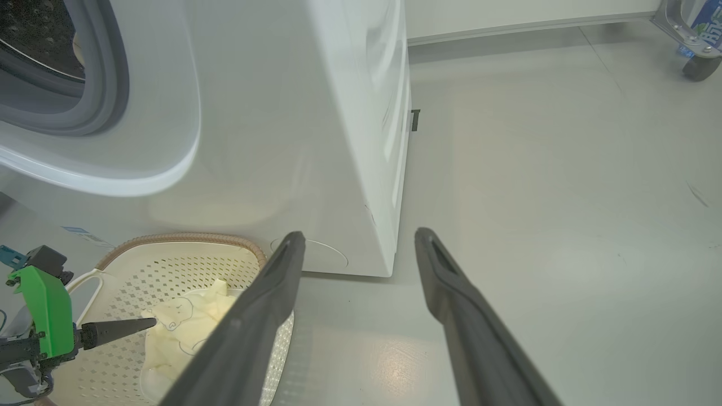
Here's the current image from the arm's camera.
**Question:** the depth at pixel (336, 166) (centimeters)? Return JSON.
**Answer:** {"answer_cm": 22.8}

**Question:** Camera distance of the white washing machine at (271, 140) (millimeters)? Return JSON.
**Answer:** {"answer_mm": 216}

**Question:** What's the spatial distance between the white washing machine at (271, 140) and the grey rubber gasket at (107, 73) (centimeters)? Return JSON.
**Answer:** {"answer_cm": 14.3}

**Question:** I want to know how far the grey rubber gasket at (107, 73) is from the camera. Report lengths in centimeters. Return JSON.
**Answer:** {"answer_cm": 21.0}

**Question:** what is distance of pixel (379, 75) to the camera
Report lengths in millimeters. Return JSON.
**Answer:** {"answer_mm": 298}

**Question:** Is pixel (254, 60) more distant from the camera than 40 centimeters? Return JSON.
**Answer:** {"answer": false}

